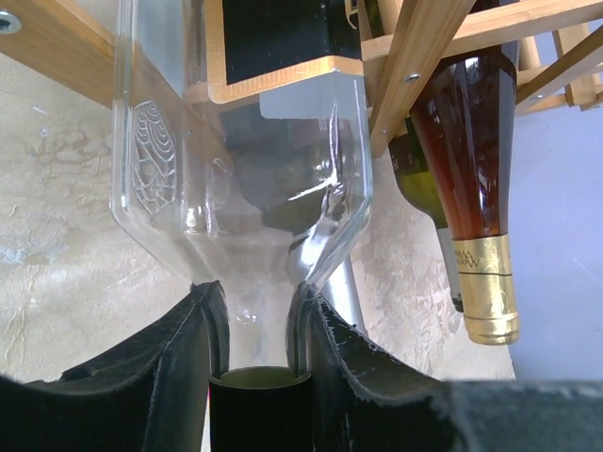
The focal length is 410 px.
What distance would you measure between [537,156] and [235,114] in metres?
0.506

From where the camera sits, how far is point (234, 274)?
0.364 ft

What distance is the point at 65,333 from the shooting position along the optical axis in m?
0.214

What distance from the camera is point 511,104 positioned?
0.762ft

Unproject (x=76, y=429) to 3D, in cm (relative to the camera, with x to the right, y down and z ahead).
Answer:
(-2.6, 2.4, 4.6)

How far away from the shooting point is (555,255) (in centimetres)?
52.2

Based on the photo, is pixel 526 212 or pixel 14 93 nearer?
pixel 14 93

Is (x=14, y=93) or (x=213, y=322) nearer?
(x=213, y=322)

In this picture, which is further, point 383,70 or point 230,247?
point 383,70

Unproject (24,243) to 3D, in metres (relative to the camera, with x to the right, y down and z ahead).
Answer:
(-0.148, 0.009, 0.208)

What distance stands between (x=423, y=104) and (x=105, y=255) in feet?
0.674

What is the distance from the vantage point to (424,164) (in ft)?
1.026

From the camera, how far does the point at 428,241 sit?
452mm

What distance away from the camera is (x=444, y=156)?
23.9 centimetres

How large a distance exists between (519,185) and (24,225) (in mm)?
541

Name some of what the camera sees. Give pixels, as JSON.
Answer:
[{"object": "clear wine bottle", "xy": [243, 169]}]

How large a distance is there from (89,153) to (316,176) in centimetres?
18.3

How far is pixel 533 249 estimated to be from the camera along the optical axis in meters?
0.537
